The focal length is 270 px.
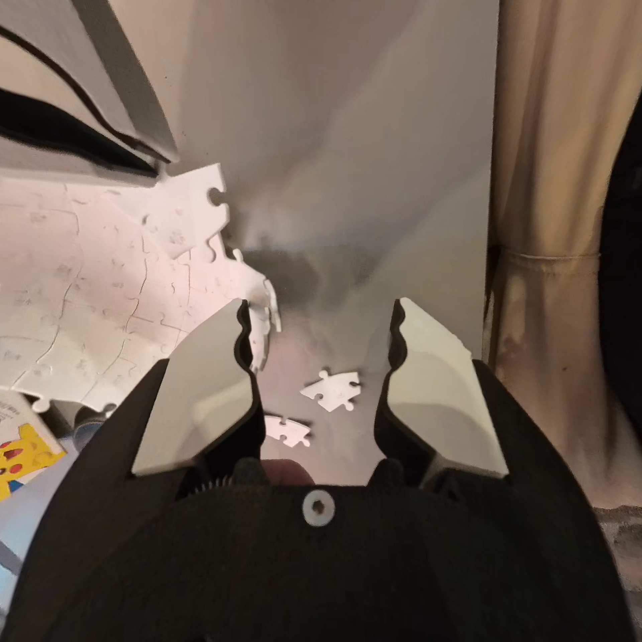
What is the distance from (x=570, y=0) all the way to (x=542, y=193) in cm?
6.5

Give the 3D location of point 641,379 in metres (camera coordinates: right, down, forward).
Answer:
(0.147, 0.027, 0.123)

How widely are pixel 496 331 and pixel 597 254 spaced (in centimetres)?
5.8

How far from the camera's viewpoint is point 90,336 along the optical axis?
123 millimetres

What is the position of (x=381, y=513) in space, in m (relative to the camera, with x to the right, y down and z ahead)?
(0.011, 0.034, 0.048)

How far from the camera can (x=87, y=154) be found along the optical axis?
0.203 ft

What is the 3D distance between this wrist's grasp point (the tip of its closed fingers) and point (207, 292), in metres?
0.059

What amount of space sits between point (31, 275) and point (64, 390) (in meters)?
0.049

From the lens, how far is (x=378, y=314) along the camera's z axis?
0.503 feet

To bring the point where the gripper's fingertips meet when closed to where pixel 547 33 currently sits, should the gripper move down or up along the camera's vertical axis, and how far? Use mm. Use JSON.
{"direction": "up", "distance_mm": 101}

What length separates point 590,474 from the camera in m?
0.175

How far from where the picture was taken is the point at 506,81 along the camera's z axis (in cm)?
11.4

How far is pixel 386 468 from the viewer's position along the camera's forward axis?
0.058 meters

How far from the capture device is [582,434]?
0.528 ft

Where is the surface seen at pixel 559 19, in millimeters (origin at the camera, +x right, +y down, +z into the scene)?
(90, -114, 101)

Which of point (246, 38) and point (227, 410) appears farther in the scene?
point (246, 38)

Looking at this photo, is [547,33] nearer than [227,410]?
No

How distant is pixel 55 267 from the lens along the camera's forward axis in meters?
0.112

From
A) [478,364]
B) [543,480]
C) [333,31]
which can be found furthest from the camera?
[333,31]

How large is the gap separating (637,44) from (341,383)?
0.187 m

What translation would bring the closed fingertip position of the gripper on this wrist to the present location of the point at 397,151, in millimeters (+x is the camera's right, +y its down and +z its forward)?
(34, -65, -23)

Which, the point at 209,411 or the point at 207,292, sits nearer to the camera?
the point at 209,411

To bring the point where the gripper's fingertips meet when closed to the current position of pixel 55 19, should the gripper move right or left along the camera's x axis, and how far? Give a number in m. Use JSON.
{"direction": "left", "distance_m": 0.042}

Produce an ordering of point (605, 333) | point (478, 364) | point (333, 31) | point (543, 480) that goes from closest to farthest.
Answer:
point (543, 480), point (478, 364), point (333, 31), point (605, 333)

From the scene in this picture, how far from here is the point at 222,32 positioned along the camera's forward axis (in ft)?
0.365

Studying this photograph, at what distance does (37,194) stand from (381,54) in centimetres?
15.2

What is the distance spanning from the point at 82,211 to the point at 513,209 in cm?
20.9
